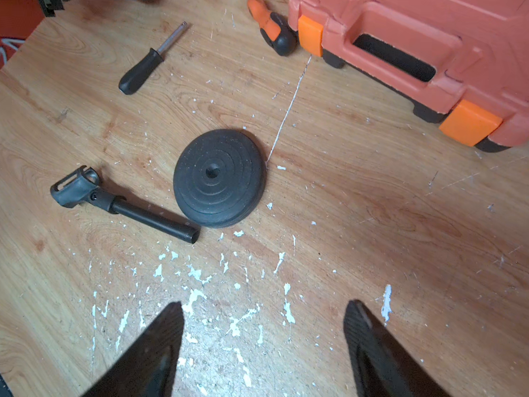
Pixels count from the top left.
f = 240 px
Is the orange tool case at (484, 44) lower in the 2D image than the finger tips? no
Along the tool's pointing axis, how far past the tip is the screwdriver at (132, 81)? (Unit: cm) 31.4 cm
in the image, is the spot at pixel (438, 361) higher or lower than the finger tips lower
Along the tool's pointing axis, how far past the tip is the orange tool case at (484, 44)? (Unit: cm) 17.9 cm
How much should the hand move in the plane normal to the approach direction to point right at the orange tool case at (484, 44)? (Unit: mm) right: 194 mm, up: 93 mm
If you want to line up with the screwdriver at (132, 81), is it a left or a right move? left
